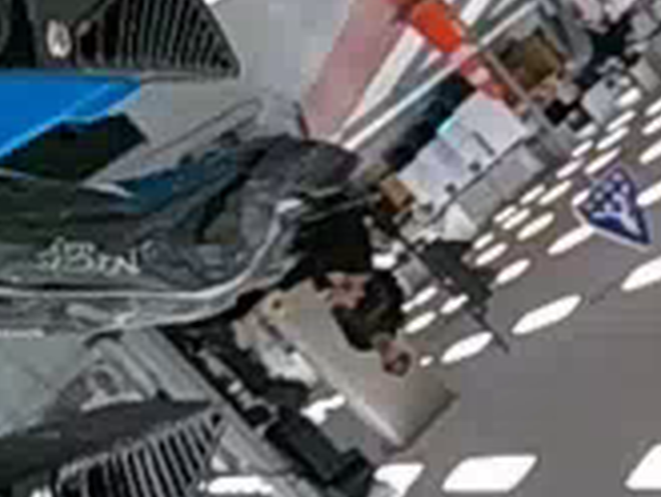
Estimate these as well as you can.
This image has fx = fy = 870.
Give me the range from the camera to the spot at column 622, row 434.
about 439.0 cm
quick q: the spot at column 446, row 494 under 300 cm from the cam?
no
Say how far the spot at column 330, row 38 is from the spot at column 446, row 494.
about 289.5 cm
